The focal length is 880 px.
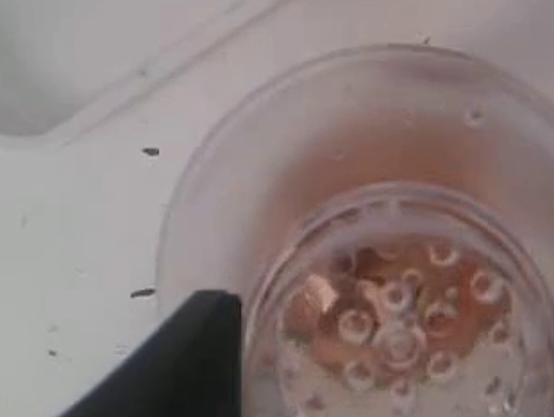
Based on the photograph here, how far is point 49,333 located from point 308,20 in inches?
5.83

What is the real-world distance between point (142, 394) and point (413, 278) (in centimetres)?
4.0

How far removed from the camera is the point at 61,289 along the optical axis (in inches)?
13.41

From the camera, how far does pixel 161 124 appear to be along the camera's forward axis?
0.334 meters

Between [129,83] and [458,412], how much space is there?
0.235 meters

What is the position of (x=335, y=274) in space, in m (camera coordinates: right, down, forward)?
(0.008, 0.009, 0.118)

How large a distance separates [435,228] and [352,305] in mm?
15

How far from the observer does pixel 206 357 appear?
0.334 feet

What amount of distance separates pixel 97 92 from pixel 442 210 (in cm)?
23.8

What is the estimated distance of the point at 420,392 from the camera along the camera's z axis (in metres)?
0.117

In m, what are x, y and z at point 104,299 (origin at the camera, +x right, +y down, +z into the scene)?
(-0.062, 0.032, 0.340)

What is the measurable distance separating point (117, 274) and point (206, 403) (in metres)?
0.241

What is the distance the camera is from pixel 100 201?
0.338m

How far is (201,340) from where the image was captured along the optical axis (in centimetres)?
10.3

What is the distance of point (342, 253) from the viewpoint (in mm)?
117

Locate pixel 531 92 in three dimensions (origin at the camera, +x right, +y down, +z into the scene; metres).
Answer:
(0.095, -0.043, 0.320)

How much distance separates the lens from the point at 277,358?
119mm

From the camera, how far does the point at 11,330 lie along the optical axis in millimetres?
343
